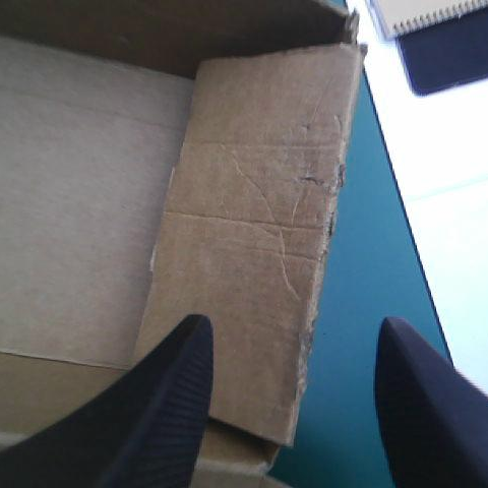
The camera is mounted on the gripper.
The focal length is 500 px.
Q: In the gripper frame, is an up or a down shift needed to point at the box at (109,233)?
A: It's down.
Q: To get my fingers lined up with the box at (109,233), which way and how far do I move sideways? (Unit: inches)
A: That's 4.5 inches to the left.
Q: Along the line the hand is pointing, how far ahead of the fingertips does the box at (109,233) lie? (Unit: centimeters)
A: Approximately 18.6 centimeters.
